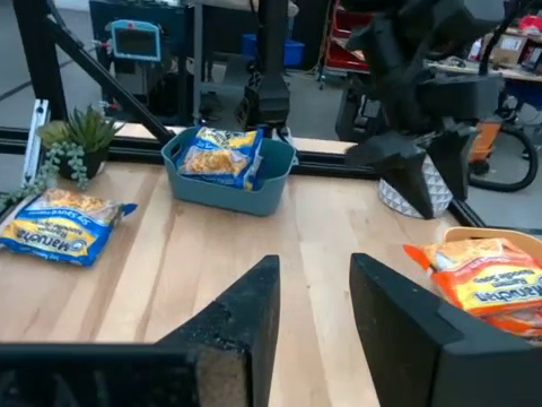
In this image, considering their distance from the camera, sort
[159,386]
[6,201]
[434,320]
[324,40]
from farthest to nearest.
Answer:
[324,40] → [6,201] → [434,320] → [159,386]

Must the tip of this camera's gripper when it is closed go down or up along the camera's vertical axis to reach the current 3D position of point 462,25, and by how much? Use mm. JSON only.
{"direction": "up", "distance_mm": 167}

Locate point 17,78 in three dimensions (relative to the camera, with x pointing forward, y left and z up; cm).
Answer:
(311.9, 214.8, 105.6)

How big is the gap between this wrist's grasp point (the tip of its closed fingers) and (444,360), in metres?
0.055

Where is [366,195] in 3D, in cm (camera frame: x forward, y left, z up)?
(68.0, -17.8, 1.5)

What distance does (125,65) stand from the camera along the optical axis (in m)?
2.570

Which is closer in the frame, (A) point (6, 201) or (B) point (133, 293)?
(B) point (133, 293)

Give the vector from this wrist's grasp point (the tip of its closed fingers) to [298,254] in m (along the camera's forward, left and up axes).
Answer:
(0.406, -0.026, -0.053)

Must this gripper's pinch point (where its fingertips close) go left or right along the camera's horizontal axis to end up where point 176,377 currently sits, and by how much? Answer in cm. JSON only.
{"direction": "left", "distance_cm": 2.2}

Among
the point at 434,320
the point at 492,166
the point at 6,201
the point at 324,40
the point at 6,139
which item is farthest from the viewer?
the point at 324,40

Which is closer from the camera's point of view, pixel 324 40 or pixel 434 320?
pixel 434 320

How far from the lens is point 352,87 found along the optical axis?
294.5 cm

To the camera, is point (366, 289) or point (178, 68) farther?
point (178, 68)

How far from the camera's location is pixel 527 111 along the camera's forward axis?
138.02 inches

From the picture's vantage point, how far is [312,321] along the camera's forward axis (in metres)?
0.420

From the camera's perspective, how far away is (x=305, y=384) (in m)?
0.354

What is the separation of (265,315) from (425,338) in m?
0.029

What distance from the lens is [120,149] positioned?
0.679 m

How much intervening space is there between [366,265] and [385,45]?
32.8 cm

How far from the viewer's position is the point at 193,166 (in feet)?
1.838

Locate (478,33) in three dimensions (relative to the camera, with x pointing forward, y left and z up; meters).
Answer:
(0.303, -0.175, 0.143)

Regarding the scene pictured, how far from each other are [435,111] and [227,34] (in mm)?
2857

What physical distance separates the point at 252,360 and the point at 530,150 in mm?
3443

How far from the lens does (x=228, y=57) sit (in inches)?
124.70

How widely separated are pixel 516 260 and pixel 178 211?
17.76 inches

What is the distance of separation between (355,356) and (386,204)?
1.096 ft

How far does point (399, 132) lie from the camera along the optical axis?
1.211 ft
